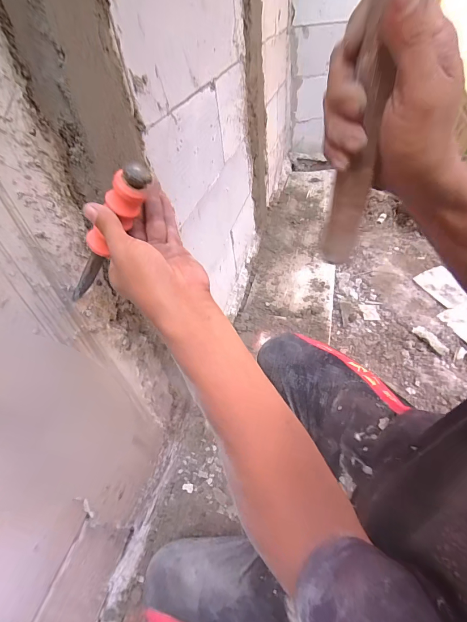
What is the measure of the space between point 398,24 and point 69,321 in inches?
16.00

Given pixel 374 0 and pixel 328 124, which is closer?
pixel 374 0

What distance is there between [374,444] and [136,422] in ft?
1.287

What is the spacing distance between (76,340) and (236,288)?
775 mm

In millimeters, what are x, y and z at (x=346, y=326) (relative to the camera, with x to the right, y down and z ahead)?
(378, 50, 1080)

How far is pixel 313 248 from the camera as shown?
132.7 cm

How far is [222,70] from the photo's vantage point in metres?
0.821

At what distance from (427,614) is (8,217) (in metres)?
0.423

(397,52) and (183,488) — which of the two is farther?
(183,488)

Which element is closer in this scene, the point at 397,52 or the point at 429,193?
the point at 397,52

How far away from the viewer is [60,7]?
1.075ft

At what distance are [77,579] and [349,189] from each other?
25.10 inches

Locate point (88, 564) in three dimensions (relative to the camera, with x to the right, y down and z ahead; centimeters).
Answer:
(-22.7, 39.7, 50.6)

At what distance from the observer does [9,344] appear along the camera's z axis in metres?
0.320

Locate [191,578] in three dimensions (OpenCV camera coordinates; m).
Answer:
(-0.062, 0.395, 0.477)

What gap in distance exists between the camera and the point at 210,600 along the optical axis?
44.8 cm

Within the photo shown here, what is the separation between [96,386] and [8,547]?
19.5 centimetres

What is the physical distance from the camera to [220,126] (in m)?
0.840

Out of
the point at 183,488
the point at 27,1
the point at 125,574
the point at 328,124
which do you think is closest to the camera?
the point at 328,124

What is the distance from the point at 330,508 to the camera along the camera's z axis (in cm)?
26.0

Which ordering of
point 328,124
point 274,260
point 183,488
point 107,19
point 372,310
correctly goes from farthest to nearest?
point 274,260
point 372,310
point 183,488
point 107,19
point 328,124

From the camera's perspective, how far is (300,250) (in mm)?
1347

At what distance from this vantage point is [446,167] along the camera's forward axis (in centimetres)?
23.0
